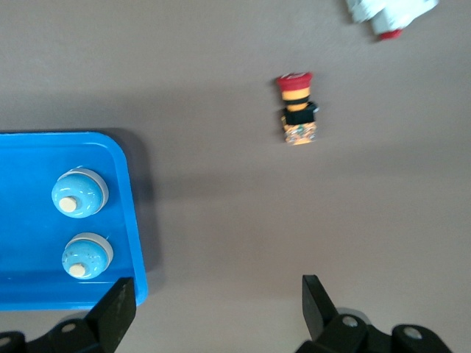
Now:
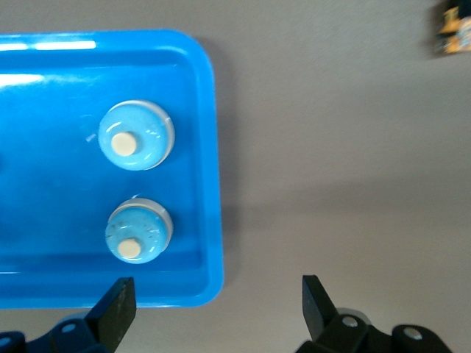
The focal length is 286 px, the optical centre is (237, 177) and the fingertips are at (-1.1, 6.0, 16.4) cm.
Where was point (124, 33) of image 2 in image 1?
[61, 134]
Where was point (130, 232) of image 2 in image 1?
[78, 259]
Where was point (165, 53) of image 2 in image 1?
[92, 145]
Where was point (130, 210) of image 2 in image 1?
[78, 243]
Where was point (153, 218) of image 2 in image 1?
[95, 247]
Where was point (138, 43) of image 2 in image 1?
[73, 140]
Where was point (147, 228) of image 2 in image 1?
[90, 256]
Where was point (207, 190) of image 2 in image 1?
[129, 231]
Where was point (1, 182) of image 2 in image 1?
out of view
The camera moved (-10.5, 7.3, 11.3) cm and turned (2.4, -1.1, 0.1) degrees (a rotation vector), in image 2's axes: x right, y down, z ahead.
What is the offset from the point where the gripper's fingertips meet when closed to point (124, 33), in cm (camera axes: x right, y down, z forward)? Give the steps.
In image 1: (61, 134)
Lens distortion: small
Corrected for the turn = (61, 134) rotated by (-2.4, 1.1, -0.1) degrees = (69, 147)
Shift in y = 147 - 33 = 114 px
Pixels from centre = 147 - 177 = -30 px
Depth = (focal length * move down - pixels from centre * move ahead) / shift = (286 * 7.3 - (-30) * 11.3) / 114 = (2087.8 - (-339)) / 114 = 2426.8 / 114 = 21.3 cm
Right of the camera ~ -8.5 cm
Down from the camera ~ -10.9 cm
Offset = (right, down, depth) - fingertips = (-8.5, -10.9, 21.3) - (-1.1, 6.0, 16.4) = (-7.4, -16.9, 4.9) cm
Between the fingers? no
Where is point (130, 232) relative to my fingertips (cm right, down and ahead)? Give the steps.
In image 1: (78, 259)
Lens distortion: small
Corrected for the turn = (78, 259) rotated by (-2.4, 1.1, -0.1) degrees = (83, 271)
Shift in x = 83 - 130 = -47 px
Pixels from centre = 83 - 237 = -154 px
Depth = (focal length * move right - pixels from centre * move ahead) / shift = (286 * (-10.5) - (-154) * 11.3) / (-47) = (-3003 - (-1740.2)) / (-47) = -1262.8 / (-47) = 26.9 cm
Right of the camera = (x - centre x) * depth / focal length = (130 - 237) * 26.9 / 286 = -10.1 cm
Down from the camera = (y - centre y) * depth / focal length = (232 - 177) * 26.9 / 286 = 5.2 cm
Offset = (right, down, depth) - fingertips = (-10.1, 5.2, 26.9) - (-1.1, 6.0, 16.4) = (-9.0, -0.8, 10.5) cm
Between the fingers? no
